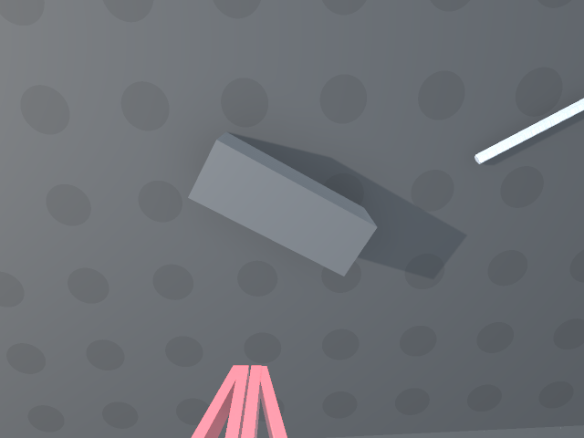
Question: How far back from the lens is the surface at [563, 321]? Give it in cm. Just the number.
Answer: 28.0

Question: How much distance separates the camera from the surface at [483, 166]? Give it in cm. Just the number.
Answer: 23.9

Question: From this vantage point, how far off is the block located at [282, 204]? Give it in cm. Just the number.
Answer: 20.6

